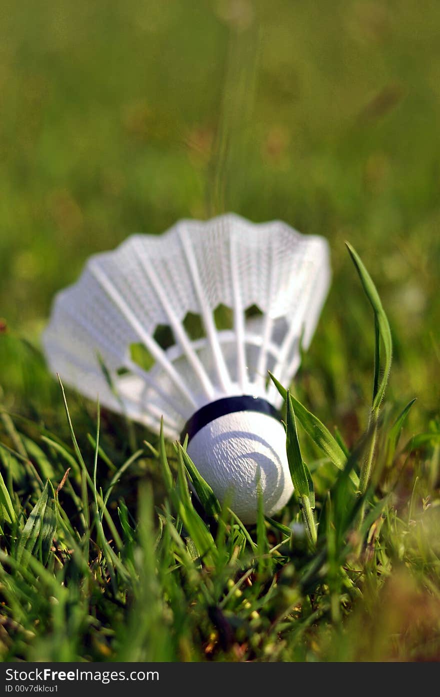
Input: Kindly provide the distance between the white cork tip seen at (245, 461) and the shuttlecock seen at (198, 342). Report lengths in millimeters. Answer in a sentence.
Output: The estimated distance from the shuttlecock seen at (198, 342) to the white cork tip seen at (245, 461) is 51 mm.
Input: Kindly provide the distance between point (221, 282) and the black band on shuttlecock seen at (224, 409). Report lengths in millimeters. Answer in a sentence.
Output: The estimated distance from the black band on shuttlecock seen at (224, 409) to point (221, 282) is 49 mm.
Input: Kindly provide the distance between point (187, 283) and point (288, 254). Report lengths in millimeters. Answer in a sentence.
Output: The estimated distance from point (288, 254) to point (187, 283) is 32 mm.
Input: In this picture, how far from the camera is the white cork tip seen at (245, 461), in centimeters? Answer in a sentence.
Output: The estimated depth of the white cork tip seen at (245, 461) from the camera is 21.3 cm.
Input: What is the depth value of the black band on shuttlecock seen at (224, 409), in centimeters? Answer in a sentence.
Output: The range from the camera to the black band on shuttlecock seen at (224, 409) is 22.4 cm.
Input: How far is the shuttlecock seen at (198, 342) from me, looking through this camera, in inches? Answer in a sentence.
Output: The estimated depth of the shuttlecock seen at (198, 342) from the camera is 10.0 in.
